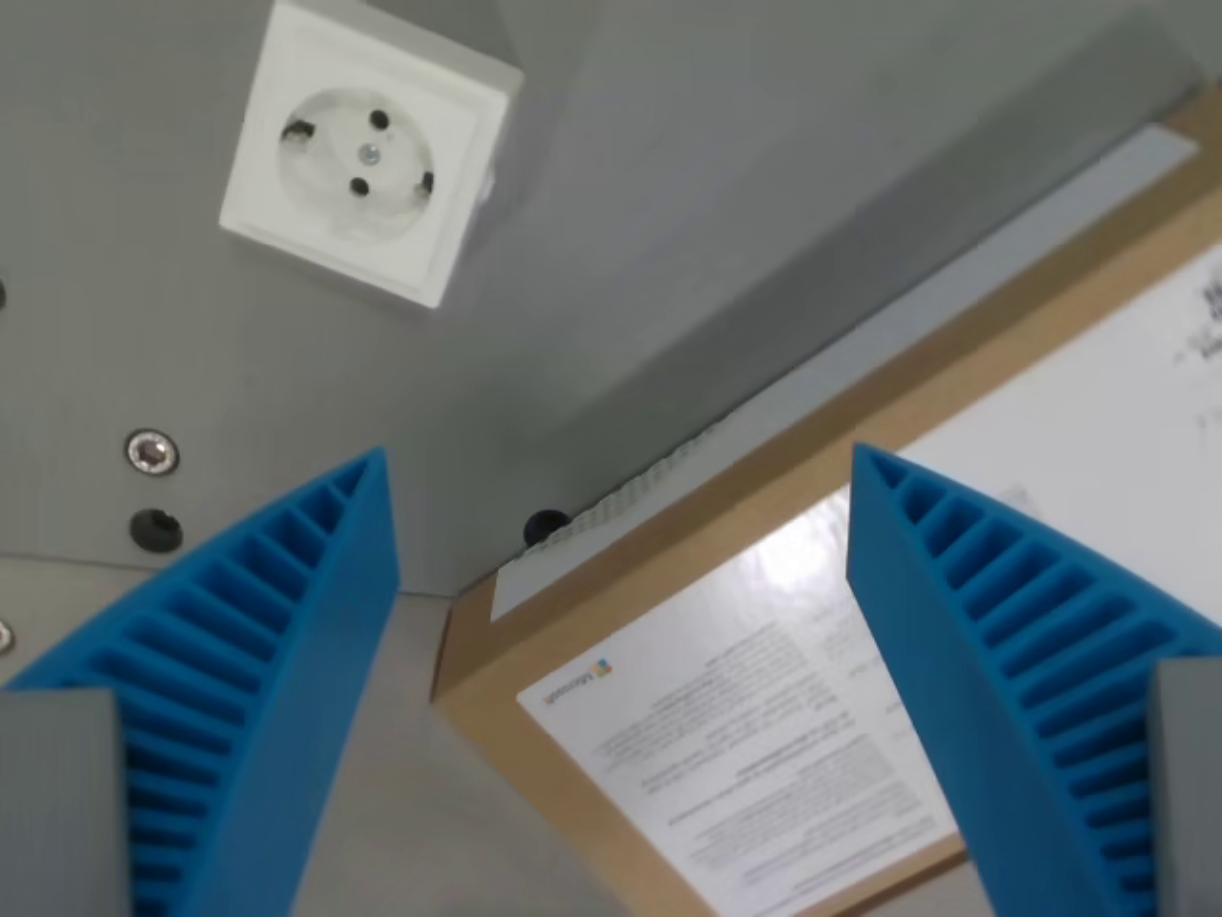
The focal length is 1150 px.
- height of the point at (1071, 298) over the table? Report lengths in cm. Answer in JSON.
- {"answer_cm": 5.9}
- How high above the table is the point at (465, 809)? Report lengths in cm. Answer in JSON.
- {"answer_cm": 0.0}
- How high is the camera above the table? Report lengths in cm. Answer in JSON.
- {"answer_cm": 35.3}
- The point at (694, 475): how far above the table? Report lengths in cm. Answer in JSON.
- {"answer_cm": 2.8}
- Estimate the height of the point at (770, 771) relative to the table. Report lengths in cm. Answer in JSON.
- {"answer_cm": 6.2}
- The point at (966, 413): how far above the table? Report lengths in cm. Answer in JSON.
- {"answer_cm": 6.0}
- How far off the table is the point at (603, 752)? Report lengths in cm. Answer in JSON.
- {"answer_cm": 6.2}
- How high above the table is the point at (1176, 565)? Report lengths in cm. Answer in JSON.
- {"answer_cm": 6.1}
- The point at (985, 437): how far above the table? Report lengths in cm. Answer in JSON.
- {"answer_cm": 6.1}
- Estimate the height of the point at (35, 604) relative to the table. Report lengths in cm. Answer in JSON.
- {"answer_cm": 0.0}
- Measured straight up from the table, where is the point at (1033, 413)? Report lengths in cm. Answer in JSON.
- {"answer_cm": 6.1}
